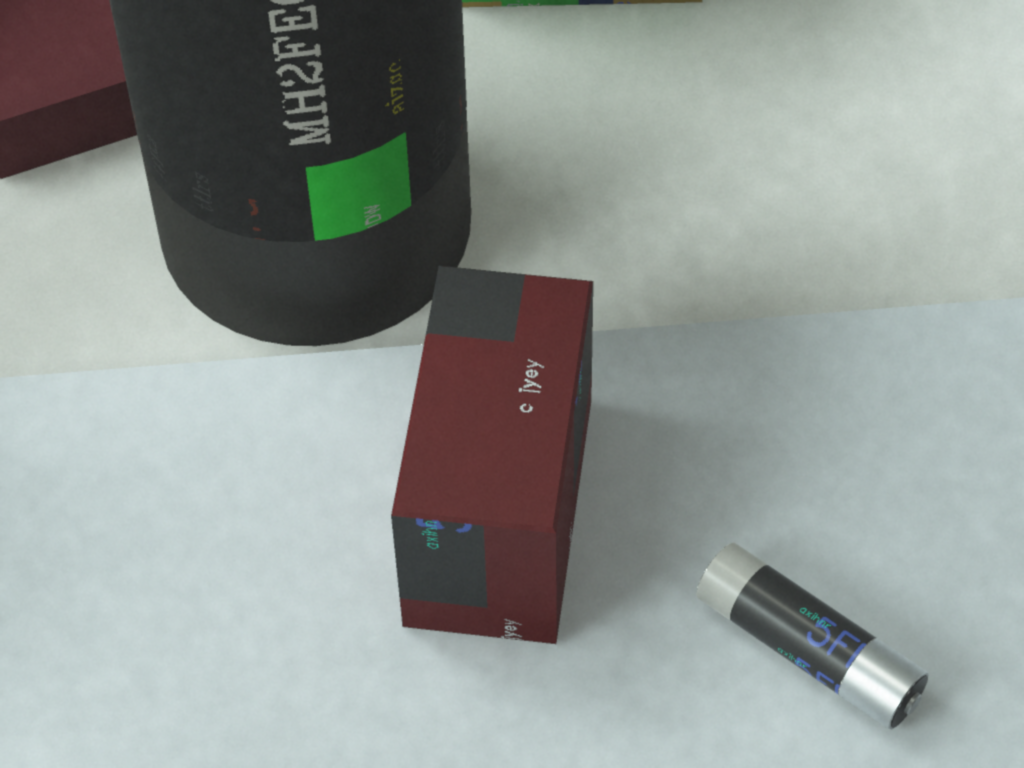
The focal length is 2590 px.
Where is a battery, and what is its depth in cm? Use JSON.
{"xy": [812, 635], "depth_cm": 53.4}
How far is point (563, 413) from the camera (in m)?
0.527
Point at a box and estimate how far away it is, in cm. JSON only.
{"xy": [494, 455], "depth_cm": 52.1}
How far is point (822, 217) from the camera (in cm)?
62.9
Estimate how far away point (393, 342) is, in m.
0.610
